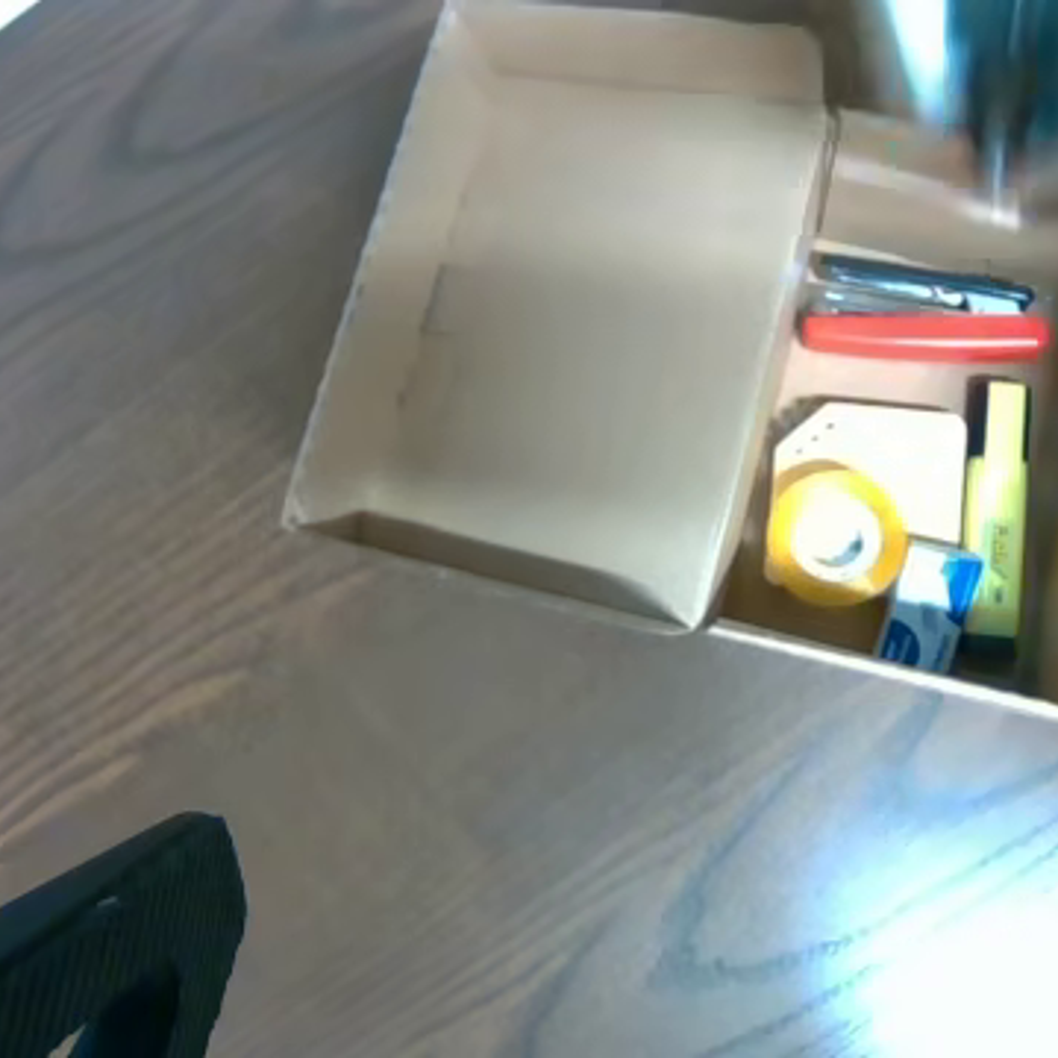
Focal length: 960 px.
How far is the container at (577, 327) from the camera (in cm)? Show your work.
Physical span ≈ 19.3 cm
Edge pixels: (695, 631), (826, 104)
Span in pixels = sqrt((826 - 695)^2 + (631 - 104)^2) = 543 px
Depth = focal length * physical span / span in pixels = 960 * 19.3 / 543 = 34.1 cm
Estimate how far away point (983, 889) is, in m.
0.394
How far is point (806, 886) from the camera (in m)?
0.399
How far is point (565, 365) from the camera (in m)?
0.331
